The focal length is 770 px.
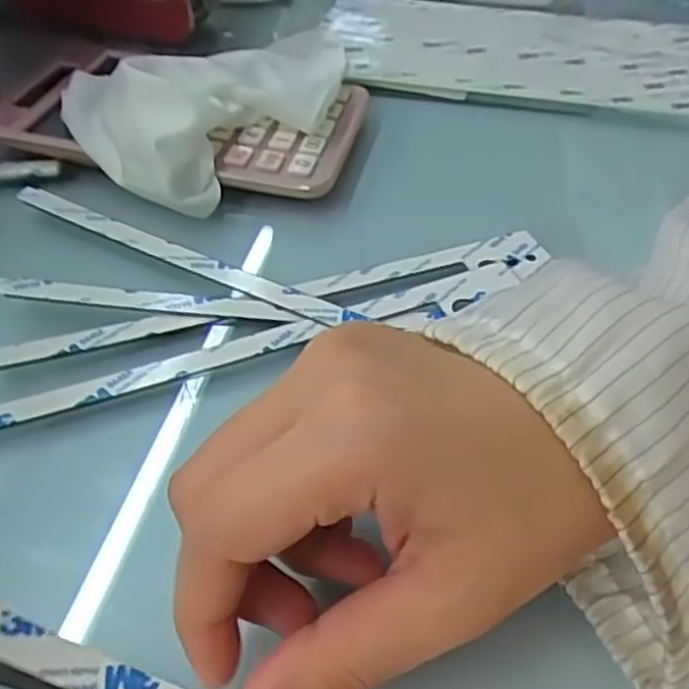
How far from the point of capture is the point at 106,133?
35.9 cm

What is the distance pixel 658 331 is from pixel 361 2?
43.2 cm

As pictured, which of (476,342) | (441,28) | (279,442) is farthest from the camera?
(441,28)

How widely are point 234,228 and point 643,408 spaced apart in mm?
239

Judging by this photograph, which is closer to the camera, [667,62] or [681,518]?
[681,518]

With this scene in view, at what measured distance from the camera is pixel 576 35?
1.605 ft

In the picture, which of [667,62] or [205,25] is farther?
[205,25]

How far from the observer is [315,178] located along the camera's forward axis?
352 mm

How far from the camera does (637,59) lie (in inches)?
18.39

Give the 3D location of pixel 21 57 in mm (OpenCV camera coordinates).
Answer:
(-220, -196, 523)

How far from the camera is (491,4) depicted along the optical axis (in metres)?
0.52

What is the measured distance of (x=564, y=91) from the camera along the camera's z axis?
43.4 cm

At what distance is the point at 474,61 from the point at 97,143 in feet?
0.76

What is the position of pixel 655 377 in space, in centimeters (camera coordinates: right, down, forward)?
(7.1, 0.8, 17.7)

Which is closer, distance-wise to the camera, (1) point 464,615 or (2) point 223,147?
(1) point 464,615

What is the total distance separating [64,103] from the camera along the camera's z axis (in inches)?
15.31

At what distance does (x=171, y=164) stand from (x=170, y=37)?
0.668ft

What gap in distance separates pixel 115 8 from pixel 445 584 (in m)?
0.44

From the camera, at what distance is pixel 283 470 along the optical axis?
0.16 meters

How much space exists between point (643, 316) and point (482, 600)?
7.7cm

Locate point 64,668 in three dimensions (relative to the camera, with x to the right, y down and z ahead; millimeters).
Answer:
(-66, 76, 181)

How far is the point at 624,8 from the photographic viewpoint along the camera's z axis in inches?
21.16

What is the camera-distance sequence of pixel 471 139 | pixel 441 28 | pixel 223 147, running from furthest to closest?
pixel 441 28
pixel 471 139
pixel 223 147
